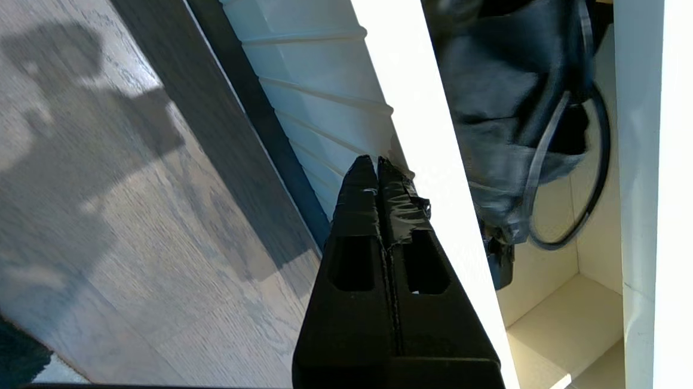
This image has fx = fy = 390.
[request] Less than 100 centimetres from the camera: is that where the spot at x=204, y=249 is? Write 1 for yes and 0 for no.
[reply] 1
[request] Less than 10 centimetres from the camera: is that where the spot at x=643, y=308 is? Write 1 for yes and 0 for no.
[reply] 0
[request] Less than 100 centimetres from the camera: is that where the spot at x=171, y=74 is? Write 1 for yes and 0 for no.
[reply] 1
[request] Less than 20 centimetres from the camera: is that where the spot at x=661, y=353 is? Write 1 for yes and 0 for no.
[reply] 0
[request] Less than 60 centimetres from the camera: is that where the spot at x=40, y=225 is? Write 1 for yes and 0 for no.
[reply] 1
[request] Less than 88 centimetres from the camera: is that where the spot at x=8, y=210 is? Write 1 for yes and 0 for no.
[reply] 1
